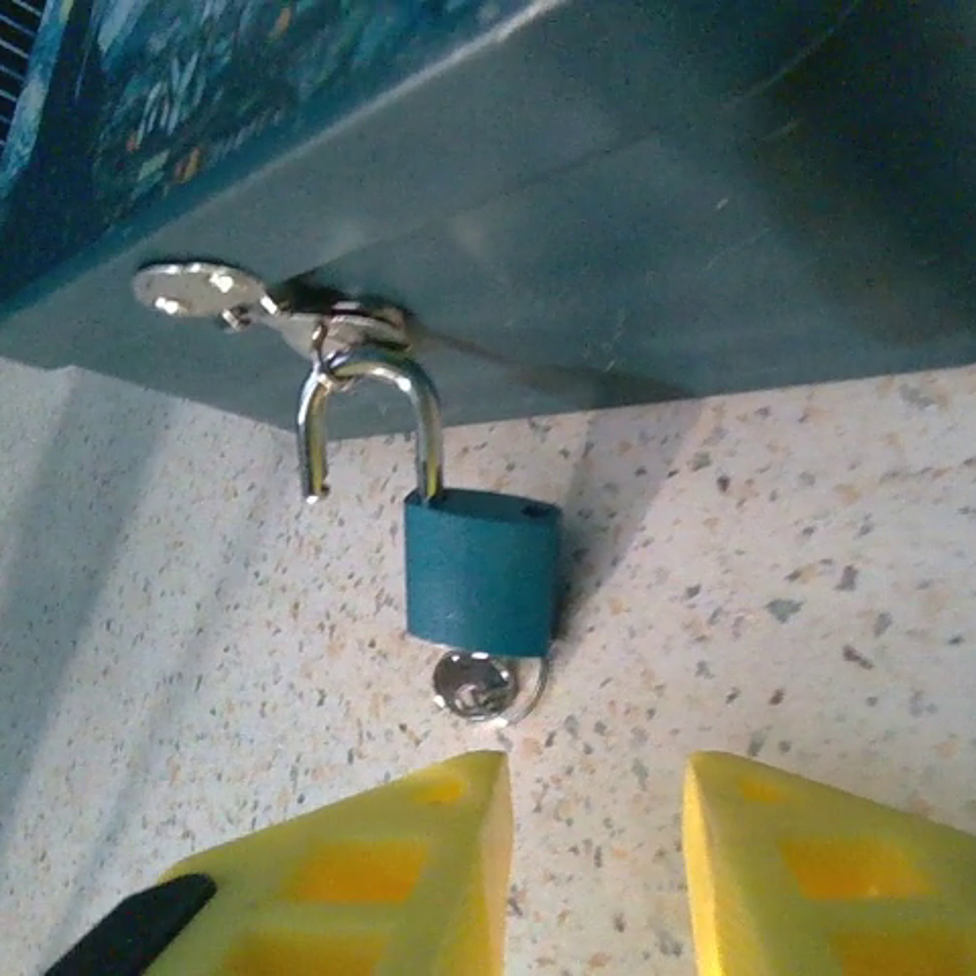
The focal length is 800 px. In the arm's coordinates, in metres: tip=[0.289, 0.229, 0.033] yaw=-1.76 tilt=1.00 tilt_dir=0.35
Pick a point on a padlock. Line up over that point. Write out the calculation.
Padlock: pixel (480, 570)
Where the gripper would land: (704, 790)
Error right in the picture ≈ -0.025 m
Error up in the picture ≈ 0.032 m
Picture right, in the arm's axes = (cos(yaw), sin(yaw)) = (cos(-1.76), sin(-1.76)) = (-0.188, -0.982)
Picture up, in the arm's axes = (-sin(yaw), cos(yaw)) = (0.982, -0.188)
Move = error right × picture right + error up × picture up = -0.025 × (-0.188, -0.982) + 0.032 × (0.982, -0.188) = (0.036, 0.019) m
Goal = tip + move = (0.289, 0.229) + (0.036, 0.019) = (0.325, 0.248) m
Distance to move = √(0.036² + 0.019²) = 0.041 m
Lined up before the move (within 0.02 m)? 0.041 ≥ 0.02, so no
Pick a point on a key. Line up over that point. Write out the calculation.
Key: pixel (474, 686)
Where the gripper would land: (704, 790)
Error right in the picture ≈ -0.040 m
Error up in the picture ≈ 0.017 m
Picture right, in the arm's axes = (cos(yaw), sin(yaw)) = (cos(-1.76), sin(-1.76)) = (-0.188, -0.982)
Picture up, in the arm's axes = (-sin(yaw), cos(yaw)) = (0.982, -0.188)
Move = error right × picture right + error up × picture up = -0.040 × (-0.188, -0.982) + 0.017 × (0.982, -0.188) = (0.024, 0.036) m
Goal = tip + move = (0.289, 0.229) + (0.024, 0.036) = (0.313, 0.265) m
Distance to move = √(0.024² + 0.036²) = 0.043 m
Lined up before the move (within 0.02 m)? 0.043 ≥ 0.02, so no
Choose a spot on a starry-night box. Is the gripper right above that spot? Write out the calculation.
Starry-night box: pixel (602, 184)
Where the gripper would land: (704, 790)
Error right in the picture ≈ 0.028 m (as if seen from straight overhead; perspective puts the point's pixel left of the landing spot)
Error up in the picture ≈ 0.050 m
Picture right, in the arm's axes = (cos(yaw), sin(yaw)) = (cos(-1.76), sin(-1.76)) = (-0.188, -0.982)
Picture up, in the arm's axes = (-sin(yaw), cos(yaw)) = (0.982, -0.188)
Move = error right × picture right + error up × picture up = 0.028 × (-0.188, -0.982) + 0.050 × (0.982, -0.188) = (0.044, -0.037) m
Goal = tip + move = (0.289, 0.229) + (0.044, -0.037) = (0.333, 0.192) m
Distance to move = √(0.044² + (-0.037)²) = 0.057 m
Lined up (within 0.02 m)? 0.057 ≥ 0.02, so no
